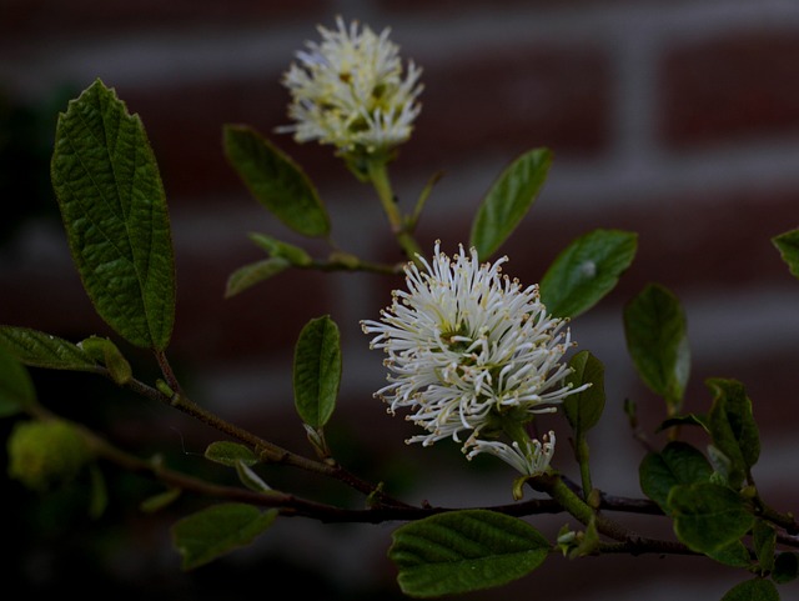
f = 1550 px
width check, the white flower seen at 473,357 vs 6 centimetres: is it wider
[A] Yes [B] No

B

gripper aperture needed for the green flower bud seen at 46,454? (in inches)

0.5 inches

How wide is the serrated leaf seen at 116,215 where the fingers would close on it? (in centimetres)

1.9 centimetres

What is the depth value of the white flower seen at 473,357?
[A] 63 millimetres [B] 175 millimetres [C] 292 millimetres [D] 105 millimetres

C

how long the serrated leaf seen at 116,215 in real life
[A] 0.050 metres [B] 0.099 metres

A

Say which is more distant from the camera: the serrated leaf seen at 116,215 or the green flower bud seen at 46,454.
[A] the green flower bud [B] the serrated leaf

B

